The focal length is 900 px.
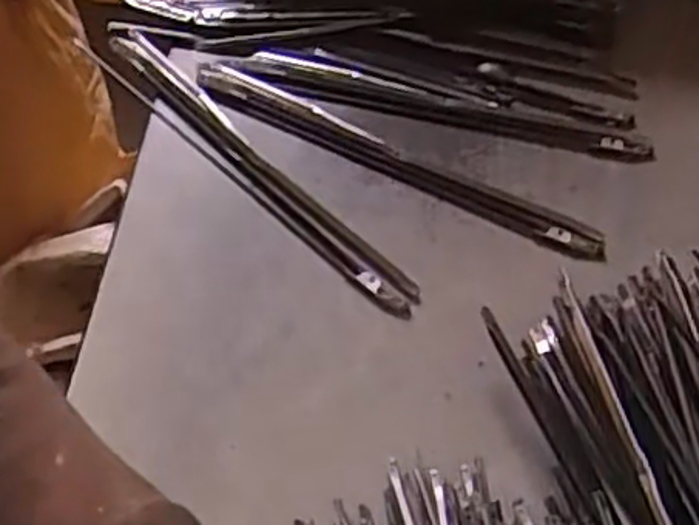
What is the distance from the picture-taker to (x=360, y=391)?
1.076 ft

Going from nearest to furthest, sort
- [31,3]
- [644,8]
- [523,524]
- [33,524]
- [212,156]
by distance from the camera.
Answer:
[33,524], [523,524], [212,156], [644,8], [31,3]

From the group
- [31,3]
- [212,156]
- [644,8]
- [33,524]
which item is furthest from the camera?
[31,3]

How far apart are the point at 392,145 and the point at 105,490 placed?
0.703ft

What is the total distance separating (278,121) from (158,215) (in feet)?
0.229

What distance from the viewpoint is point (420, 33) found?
428mm

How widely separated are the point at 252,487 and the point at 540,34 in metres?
0.255

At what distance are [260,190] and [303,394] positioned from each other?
9.5 cm

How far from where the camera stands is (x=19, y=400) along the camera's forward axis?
239 mm

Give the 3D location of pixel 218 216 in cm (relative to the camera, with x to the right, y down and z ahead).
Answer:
(-5.4, -1.9, 37.3)

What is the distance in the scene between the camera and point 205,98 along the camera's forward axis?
1.304 ft

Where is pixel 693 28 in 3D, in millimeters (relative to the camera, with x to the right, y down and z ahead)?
(169, -115, 446)

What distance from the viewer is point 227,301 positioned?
35.3 centimetres

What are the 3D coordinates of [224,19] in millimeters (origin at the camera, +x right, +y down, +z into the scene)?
(-60, -117, 433)

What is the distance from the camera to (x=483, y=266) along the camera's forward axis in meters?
0.361

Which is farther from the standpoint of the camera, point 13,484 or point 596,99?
point 596,99

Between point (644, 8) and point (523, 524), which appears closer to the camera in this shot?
point (523, 524)

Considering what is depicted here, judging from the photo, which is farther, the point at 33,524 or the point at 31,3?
the point at 31,3

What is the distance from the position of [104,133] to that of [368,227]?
459 mm

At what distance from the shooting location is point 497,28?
0.430 meters

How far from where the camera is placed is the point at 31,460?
0.227 metres

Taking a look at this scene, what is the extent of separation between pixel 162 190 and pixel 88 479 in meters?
0.177

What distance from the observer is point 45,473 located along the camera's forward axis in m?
0.226
